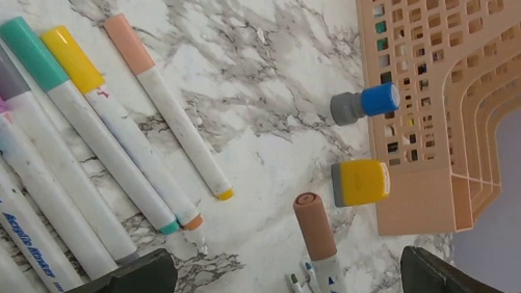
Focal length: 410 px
(1) From the image, estimate how long the blue cap @ (380, 99) really is. Roughly is fine. Spell it out.
Solution: four centimetres
(2) Find the depth of the green cap @ (19, 36). Roughly is fine. Spell it out.
Solution: seventeen centimetres
(3) What's the 3D distance the green cap @ (19, 36) to the blue cap @ (380, 99)? Roughly is fine. Spell it out.
Solution: twenty-nine centimetres
